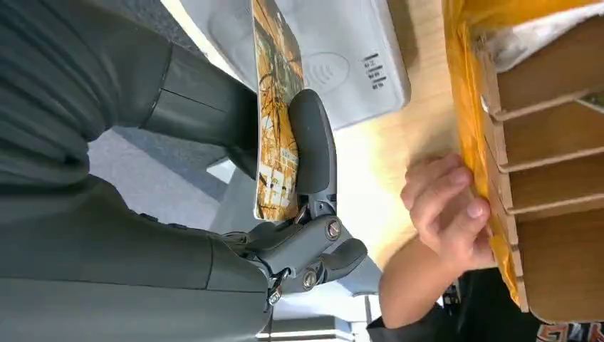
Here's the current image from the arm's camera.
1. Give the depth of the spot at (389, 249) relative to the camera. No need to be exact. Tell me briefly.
That's 46 cm.
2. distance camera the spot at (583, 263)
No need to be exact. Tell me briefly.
Approximately 21 cm.
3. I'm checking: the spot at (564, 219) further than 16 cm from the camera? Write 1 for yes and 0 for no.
1
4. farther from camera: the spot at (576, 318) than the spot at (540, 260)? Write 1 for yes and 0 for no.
0
